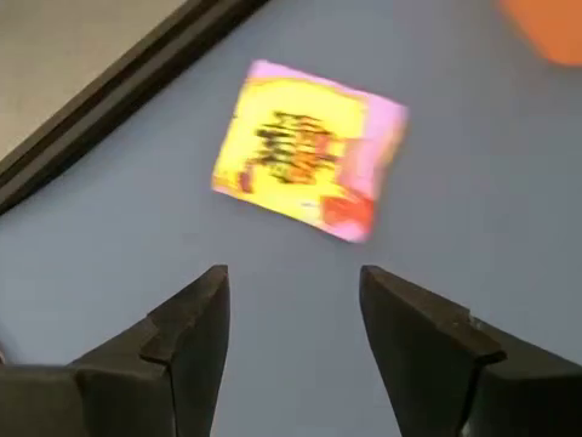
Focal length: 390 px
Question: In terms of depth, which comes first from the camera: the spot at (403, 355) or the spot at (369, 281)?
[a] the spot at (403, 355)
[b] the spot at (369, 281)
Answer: a

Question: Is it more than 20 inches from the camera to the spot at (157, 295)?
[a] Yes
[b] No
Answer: b

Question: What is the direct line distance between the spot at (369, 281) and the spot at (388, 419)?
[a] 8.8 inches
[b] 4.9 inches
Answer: b

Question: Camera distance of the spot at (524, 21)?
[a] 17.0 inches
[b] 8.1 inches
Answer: b

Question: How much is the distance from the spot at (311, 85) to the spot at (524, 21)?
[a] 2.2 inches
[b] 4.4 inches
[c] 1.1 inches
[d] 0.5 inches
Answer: b

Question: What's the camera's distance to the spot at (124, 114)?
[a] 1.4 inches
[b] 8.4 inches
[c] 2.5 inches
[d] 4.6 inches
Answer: b

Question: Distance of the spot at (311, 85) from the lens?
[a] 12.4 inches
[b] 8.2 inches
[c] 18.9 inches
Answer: b

